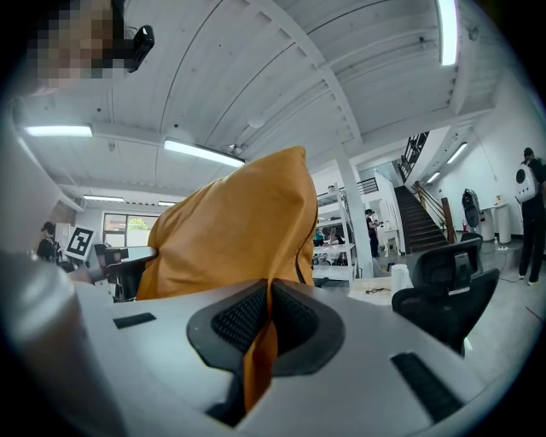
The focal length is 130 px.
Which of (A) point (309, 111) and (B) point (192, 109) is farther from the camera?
(A) point (309, 111)

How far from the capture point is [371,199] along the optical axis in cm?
594.3

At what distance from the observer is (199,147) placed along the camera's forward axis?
4.655ft

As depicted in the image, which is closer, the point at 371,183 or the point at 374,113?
the point at 374,113

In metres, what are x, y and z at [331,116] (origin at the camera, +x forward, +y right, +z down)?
(1.514, 0.861, -1.478)

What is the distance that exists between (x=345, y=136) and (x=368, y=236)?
1.803 m

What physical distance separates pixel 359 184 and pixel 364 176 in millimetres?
598

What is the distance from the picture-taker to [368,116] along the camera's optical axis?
1.427 metres

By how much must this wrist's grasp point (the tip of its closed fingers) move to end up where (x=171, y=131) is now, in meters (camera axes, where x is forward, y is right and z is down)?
(1.232, -1.438, -1.275)

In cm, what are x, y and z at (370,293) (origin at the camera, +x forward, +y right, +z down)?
(92.6, 91.3, 71.2)

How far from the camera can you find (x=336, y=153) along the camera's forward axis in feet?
7.257

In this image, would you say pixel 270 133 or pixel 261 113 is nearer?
pixel 261 113

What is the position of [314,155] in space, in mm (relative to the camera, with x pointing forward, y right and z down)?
(2525, 885, -1306)

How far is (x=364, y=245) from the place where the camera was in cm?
183.7

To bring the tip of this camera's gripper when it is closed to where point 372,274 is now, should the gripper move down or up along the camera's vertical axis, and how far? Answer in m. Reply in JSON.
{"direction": "down", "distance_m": 0.881}

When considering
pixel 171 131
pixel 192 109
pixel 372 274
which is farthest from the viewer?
pixel 372 274

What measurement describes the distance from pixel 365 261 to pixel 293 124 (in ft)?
8.019

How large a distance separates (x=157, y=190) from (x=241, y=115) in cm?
298.2

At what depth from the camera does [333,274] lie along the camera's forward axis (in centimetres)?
187.9

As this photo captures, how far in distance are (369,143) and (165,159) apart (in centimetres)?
372.2

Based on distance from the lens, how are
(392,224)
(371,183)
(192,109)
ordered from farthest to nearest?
(371,183)
(392,224)
(192,109)

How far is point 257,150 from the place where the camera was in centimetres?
220.5

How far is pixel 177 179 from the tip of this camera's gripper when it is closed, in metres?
3.507

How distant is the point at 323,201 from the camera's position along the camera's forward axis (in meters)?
2.152

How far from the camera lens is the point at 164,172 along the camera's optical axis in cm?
221.4

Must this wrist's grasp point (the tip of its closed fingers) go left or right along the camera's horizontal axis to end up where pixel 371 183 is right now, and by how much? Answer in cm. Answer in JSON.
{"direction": "right", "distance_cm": 549.5}

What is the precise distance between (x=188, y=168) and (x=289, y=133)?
6.880 ft
